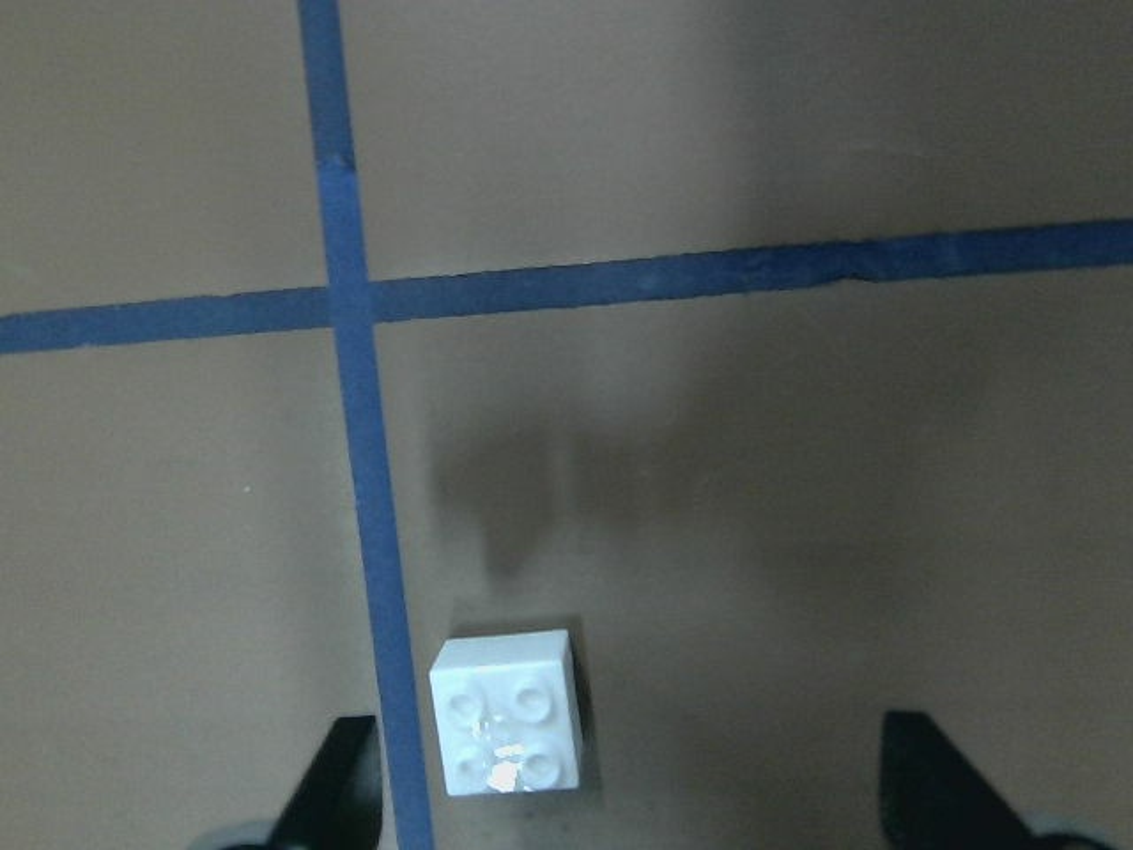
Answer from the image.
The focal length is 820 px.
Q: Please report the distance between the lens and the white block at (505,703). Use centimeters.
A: About 19.2 cm
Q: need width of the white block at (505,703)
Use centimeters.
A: About 3.3 cm
